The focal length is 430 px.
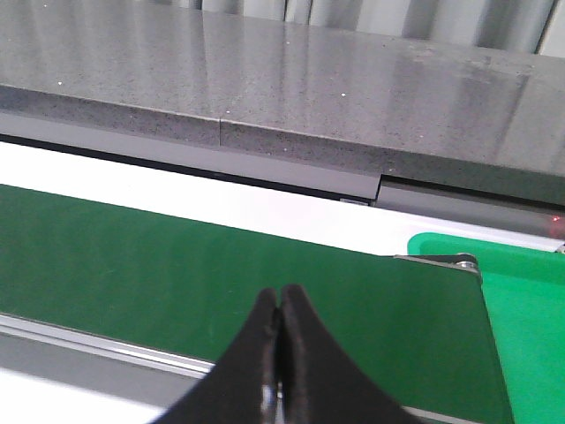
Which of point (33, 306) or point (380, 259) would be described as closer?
point (33, 306)

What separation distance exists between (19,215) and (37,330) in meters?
0.14

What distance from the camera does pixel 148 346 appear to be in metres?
0.31

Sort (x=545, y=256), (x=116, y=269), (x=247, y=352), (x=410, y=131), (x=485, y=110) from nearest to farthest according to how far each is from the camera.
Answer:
(x=247, y=352) < (x=116, y=269) < (x=545, y=256) < (x=410, y=131) < (x=485, y=110)

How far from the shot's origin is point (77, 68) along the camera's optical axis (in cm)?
66.8

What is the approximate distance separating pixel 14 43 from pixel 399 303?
74.4cm

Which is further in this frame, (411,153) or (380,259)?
(411,153)

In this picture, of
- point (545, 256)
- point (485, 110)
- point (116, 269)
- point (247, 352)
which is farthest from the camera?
point (485, 110)

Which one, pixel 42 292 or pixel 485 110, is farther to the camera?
pixel 485 110

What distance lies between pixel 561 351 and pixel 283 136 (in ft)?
1.23

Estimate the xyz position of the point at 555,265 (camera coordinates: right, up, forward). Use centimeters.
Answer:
(30.5, -7.0, 48.5)

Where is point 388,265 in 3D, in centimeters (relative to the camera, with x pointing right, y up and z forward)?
(10.0, -5.8, 39.9)

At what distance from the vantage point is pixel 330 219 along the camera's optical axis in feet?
1.85

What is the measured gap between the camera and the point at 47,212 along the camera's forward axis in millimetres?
423

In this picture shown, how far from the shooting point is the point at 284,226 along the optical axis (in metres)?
0.54

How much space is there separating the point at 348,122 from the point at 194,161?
22.1 centimetres

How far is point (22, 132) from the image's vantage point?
0.64 meters

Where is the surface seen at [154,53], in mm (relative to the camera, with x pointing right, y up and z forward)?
(-221, 260, 769)

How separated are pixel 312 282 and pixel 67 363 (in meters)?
0.21

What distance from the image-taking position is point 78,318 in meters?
0.32

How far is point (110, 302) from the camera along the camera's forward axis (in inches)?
13.31

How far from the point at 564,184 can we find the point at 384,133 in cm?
21.8

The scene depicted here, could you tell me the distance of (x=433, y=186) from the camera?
579mm
